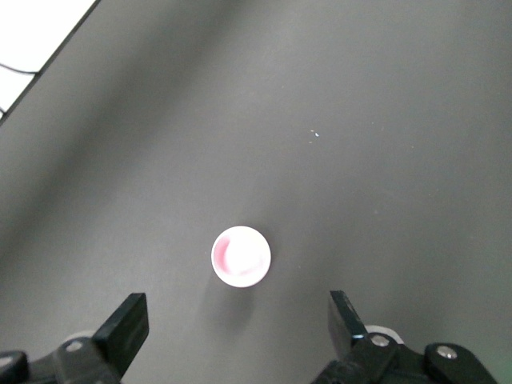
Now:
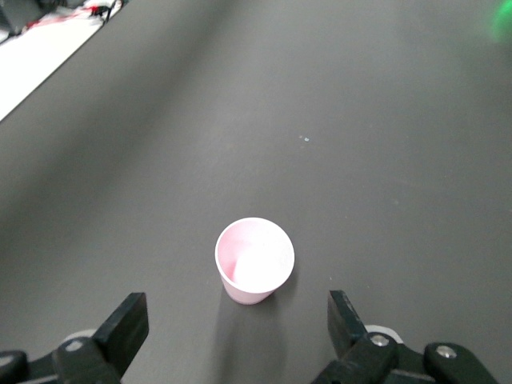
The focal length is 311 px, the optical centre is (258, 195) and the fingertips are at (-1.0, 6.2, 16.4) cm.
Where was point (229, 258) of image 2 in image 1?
[222, 260]
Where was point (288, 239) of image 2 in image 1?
[268, 246]
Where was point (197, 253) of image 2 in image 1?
[196, 245]
